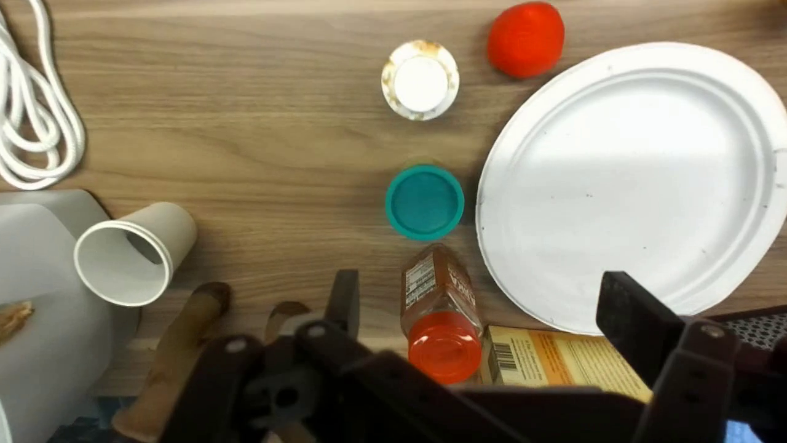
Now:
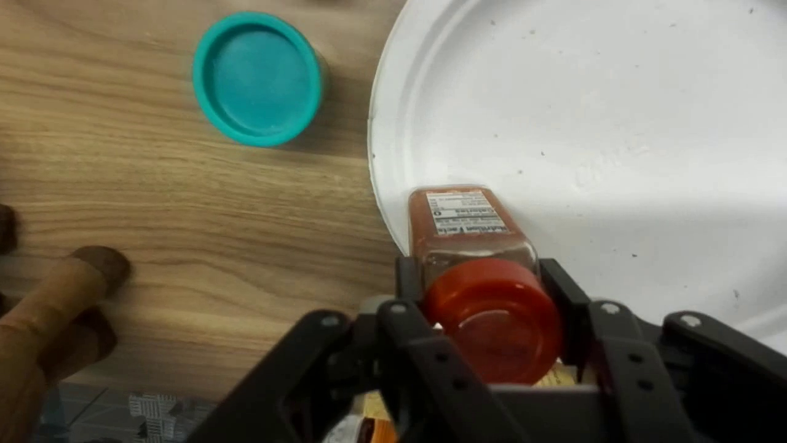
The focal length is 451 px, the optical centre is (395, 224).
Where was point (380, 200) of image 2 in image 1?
[488, 253]
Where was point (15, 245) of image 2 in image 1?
[228, 308]
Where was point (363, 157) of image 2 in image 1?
[470, 224]
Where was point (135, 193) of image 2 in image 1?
[313, 264]
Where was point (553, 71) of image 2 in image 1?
[596, 157]
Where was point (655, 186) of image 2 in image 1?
[669, 221]
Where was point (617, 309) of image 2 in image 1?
on the gripper
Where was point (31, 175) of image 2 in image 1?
[239, 260]
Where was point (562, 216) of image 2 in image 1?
[608, 246]
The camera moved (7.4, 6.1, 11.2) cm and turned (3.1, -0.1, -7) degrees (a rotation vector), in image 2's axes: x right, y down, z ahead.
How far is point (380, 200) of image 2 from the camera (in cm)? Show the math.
Same point in image 1: (488, 253)
Lens distortion: small
With the camera's turn undone = (488, 253) rotated by (-3.1, 0.1, 7) degrees = (484, 289)
Disparity in x = 484 - 380 = 104 px
Pixels from centre = 484 - 395 = 89 px
Depth = (focal length * move right - pixels from centre * move ahead) / disparity = (451 * 7.4 - 89 * 11.2) / 104 = (3337.4 - 996.8) / 104 = 2340.6 / 104 = 22.5 cm
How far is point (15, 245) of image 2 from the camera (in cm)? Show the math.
Same point in image 1: (228, 308)
Lens distortion: small
With the camera's turn undone = (228, 308) rotated by (-3.1, 0.1, 7) degrees = (217, 312)
Disparity in x = 217 - 15 = 202 px
Pixels from centre = 217 - 395 = -178 px
Depth = (focal length * move right - pixels from centre * move ahead) / disparity = (451 * 7.4 - (-178) * 11.2) / 202 = (3337.4 - (-1993.6)) / 202 = 5331 / 202 = 26.4 cm
